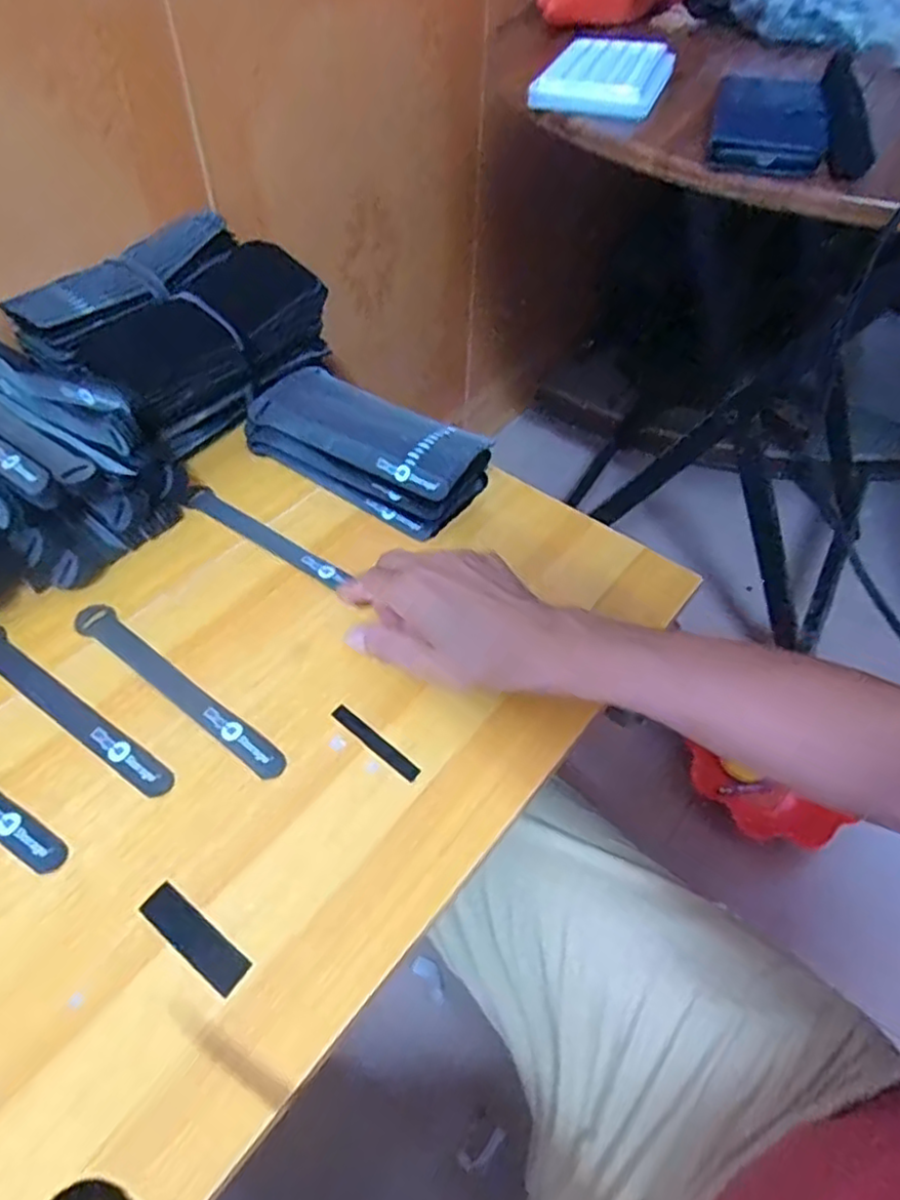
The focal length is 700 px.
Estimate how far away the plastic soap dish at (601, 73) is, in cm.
58.2
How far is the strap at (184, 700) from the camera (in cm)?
46.6
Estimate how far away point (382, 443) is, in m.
0.572
